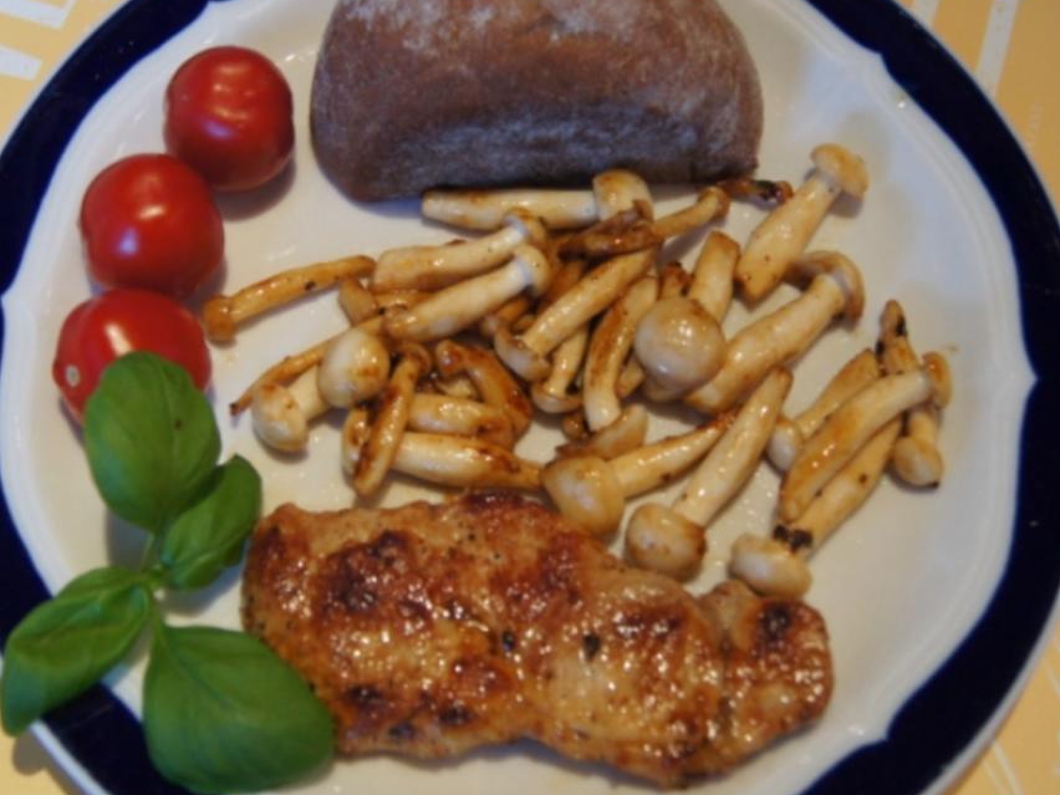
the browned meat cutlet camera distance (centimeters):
37.4
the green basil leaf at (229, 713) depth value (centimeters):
35.2
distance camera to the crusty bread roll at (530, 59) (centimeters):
41.5
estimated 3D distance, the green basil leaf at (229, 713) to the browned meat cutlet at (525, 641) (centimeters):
6.6
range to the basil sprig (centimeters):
38.1
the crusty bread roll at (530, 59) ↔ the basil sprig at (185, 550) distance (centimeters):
14.4
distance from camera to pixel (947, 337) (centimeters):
42.5
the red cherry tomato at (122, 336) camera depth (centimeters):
40.1
